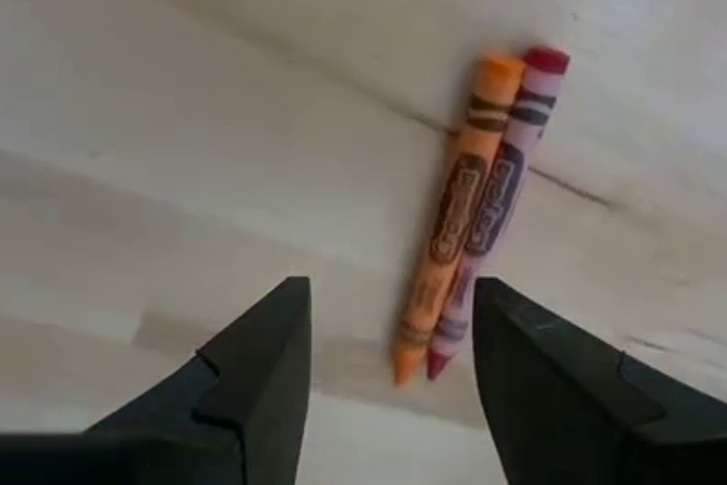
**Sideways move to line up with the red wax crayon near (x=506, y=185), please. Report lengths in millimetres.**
Right 24 mm

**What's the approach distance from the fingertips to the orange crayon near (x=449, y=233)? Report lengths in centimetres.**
~3.1 cm

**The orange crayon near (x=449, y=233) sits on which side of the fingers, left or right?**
Right

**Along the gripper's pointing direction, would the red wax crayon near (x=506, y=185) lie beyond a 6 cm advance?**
No

